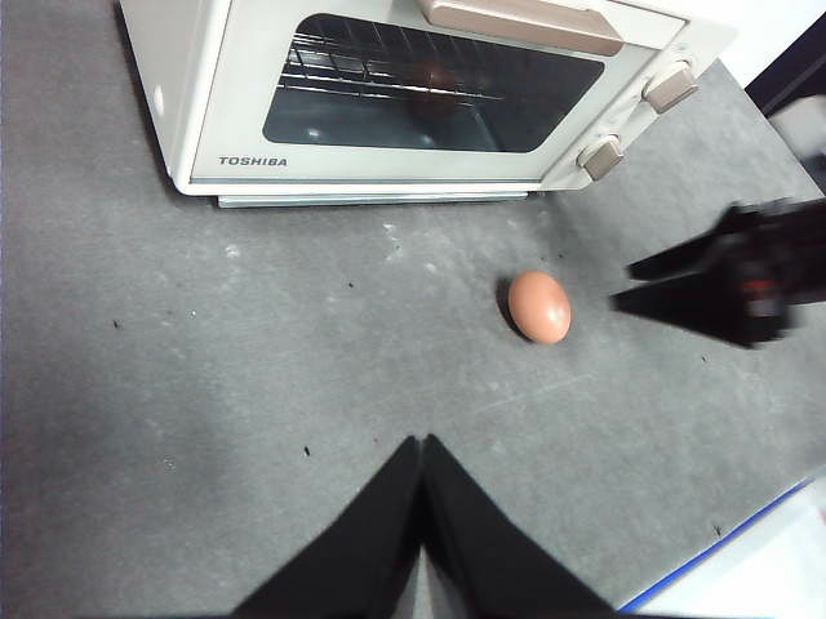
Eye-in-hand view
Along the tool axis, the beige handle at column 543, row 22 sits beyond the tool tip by 22.5 cm.
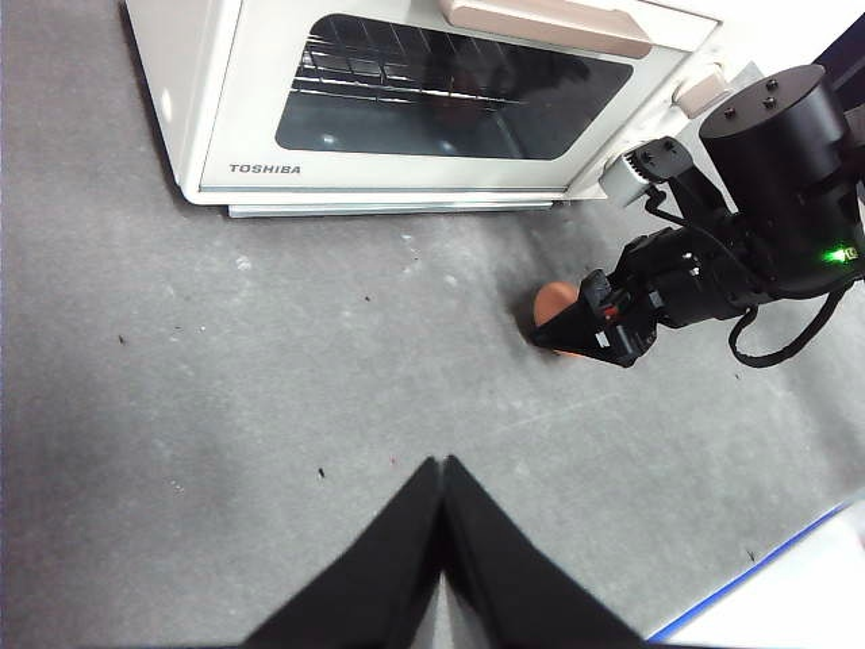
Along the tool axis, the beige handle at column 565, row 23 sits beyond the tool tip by 22.2 cm.
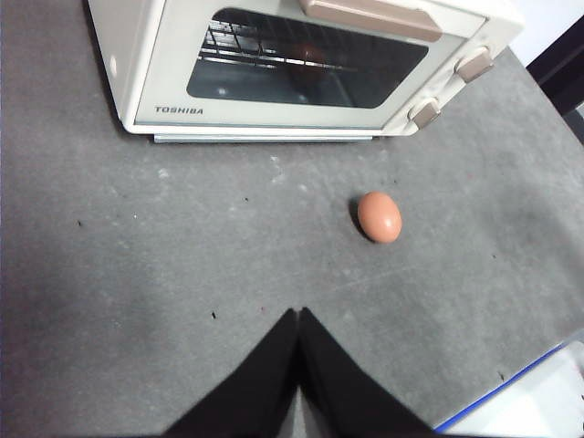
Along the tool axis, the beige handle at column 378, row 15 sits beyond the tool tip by 22.0 cm.
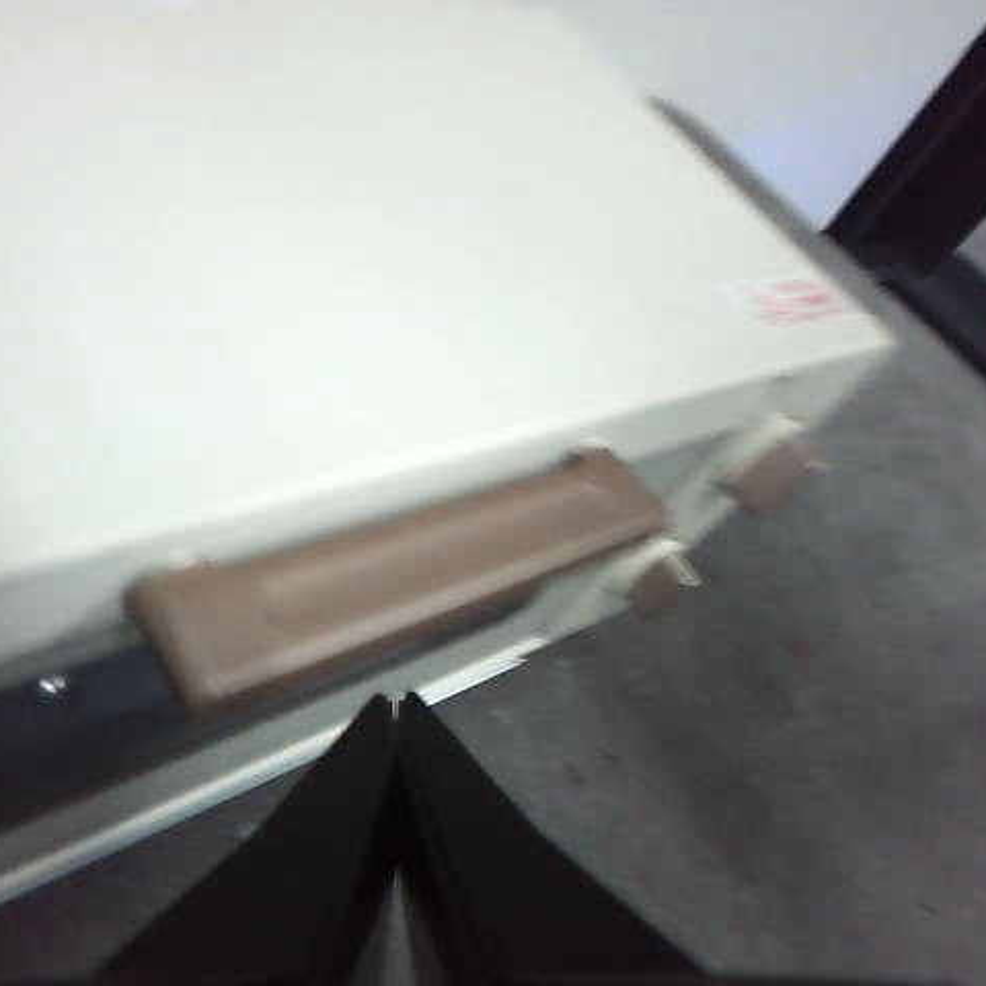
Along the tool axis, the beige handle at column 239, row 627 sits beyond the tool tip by 4.6 cm.
